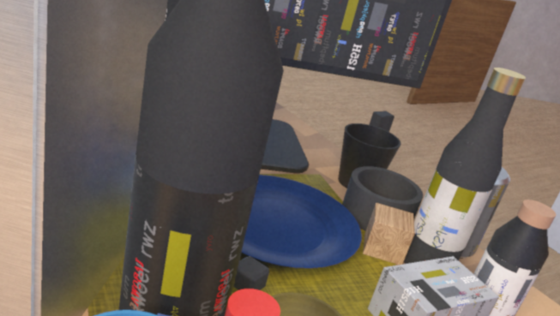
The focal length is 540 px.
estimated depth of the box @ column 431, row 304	0.461 meters
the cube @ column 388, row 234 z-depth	0.588 meters
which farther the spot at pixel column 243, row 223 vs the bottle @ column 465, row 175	the bottle @ column 465, row 175
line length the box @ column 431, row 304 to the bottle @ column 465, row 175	0.144 meters
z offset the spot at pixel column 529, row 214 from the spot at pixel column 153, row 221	0.138 meters
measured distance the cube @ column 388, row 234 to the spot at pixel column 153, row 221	0.312 meters
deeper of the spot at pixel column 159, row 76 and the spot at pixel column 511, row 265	the spot at pixel column 511, row 265
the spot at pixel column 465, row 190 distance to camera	0.543 meters
